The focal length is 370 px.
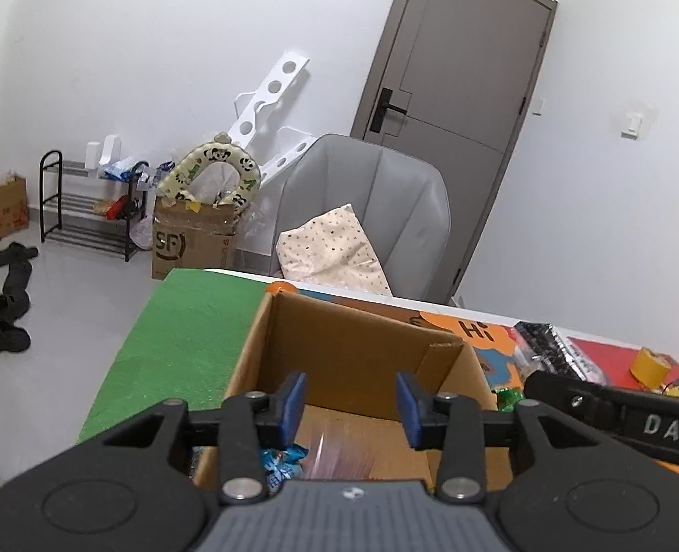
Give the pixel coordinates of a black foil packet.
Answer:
(550,351)

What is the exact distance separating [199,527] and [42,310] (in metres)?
1.69

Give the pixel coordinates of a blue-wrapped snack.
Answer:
(281, 462)

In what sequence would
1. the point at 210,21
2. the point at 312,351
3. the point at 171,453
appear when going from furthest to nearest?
the point at 210,21, the point at 312,351, the point at 171,453

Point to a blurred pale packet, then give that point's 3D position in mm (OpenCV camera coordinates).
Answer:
[341, 451], at (0, 131, 257)

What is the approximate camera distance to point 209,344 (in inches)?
13.30

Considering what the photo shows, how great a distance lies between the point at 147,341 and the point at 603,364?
684 millimetres

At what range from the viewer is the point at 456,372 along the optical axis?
26.7 cm

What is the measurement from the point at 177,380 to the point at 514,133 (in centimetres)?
202.4

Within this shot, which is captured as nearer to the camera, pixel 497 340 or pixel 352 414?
pixel 352 414

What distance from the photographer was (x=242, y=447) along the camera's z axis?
0.240 ft

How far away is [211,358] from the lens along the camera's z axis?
0.32 metres

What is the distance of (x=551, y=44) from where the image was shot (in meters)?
1.48

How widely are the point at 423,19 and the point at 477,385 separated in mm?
1857

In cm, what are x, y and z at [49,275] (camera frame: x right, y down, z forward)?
(-140.9, -1.8, 141.0)

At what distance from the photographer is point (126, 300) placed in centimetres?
145.4

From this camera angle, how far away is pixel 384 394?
0.29 meters

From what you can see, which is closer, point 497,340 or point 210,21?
point 497,340

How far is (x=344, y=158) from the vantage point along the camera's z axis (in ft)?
3.26

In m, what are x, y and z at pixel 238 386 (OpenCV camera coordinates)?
(-0.051, 0.055, 0.176)
